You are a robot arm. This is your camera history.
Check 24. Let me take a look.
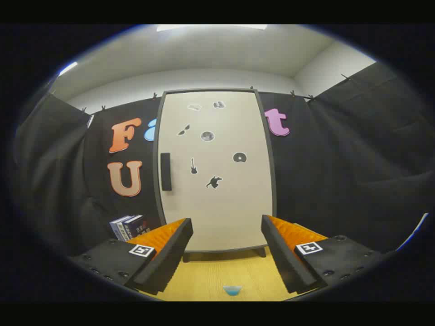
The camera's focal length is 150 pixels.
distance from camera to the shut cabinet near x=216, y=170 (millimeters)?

Depth: 459 mm.

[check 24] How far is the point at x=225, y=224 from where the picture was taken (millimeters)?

That's 437 mm.

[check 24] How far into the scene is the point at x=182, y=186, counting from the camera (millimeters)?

That's 447 mm.

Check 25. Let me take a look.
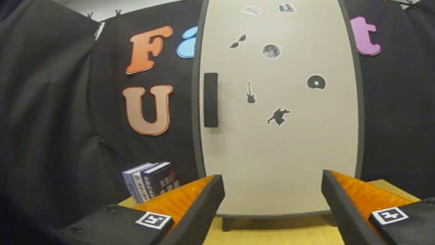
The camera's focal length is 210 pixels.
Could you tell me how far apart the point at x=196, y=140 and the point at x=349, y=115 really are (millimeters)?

About 353 mm apart.

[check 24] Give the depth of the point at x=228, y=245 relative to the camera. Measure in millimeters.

Estimated at 428 mm.

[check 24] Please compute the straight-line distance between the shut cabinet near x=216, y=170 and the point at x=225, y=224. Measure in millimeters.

Estimated: 205 mm.

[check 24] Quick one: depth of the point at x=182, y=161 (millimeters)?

Roughly 457 mm from the viewpoint.

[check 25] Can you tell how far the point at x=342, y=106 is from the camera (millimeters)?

Estimated at 393 mm.

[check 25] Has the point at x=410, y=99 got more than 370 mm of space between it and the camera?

Yes.

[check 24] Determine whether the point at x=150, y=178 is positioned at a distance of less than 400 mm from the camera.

No.

